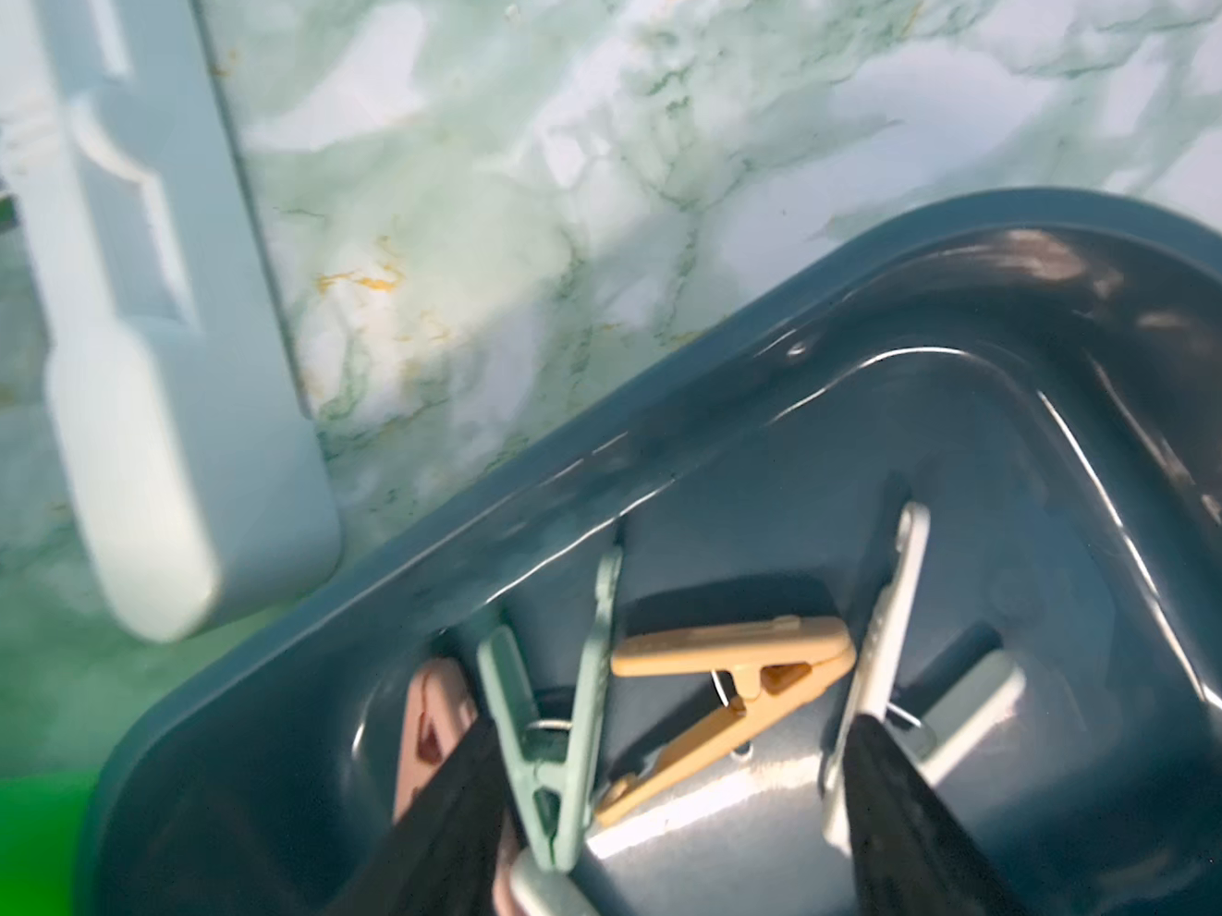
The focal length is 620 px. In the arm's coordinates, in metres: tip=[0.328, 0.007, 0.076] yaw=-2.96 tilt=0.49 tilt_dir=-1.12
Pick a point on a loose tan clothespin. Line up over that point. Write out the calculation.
Loose tan clothespin: pixel (776, 686)
Spot straight below the gripper: (691, 623)
Error right in the image ≈ 0.020 m
Error up in the image ≈ -0.012 m
Image right, in the arm's axes = (cos(yaw), sin(yaw)) = (cos(-2.96), sin(-2.96)) = (-0.984, -0.181)
Image up, in the arm's axes = (-sin(yaw), cos(yaw)) = (0.181, -0.984)
Move = error right · image right + error up · image up = 0.020 · (-0.984, -0.181) + (-0.012) · (0.181, -0.984) = (-0.022, 0.008) m
Goal = tip + move = (0.328, 0.007) + (-0.022, 0.008) = (0.306, 0.015) m
Distance to move = √((-0.022)² + 0.008²) = 0.023 m
Lined up before moving (within 0.02 m)? 0.023 ≥ 0.02, so no
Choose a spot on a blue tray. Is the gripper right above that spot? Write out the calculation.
Blue tray: pixel (1175, 320)
Spot straight below the gripper: (691, 623)
Error right in the image ≈ 0.083 m
Error up in the image ≈ 0.064 m
Image right, in the arm's axes = (cos(yaw), sin(yaw)) = (cos(-2.96), sin(-2.96)) = (-0.984, -0.181)
Image up, in the arm's axes = (-sin(yaw), cos(yaw)) = (0.181, -0.984)
Move = error right · image right + error up · image up = 0.083 · (-0.984, -0.181) + 0.064 · (0.181, -0.984) = (-0.070, -0.078) m
Goal = tip + move = (0.328, 0.007) + (-0.070, -0.078) = (0.258, -0.071) m
Distance to move = √((-0.070)² + (-0.078)²) = 0.105 m
Lined up (within 0.02 m)? 0.105 ≥ 0.02, so no
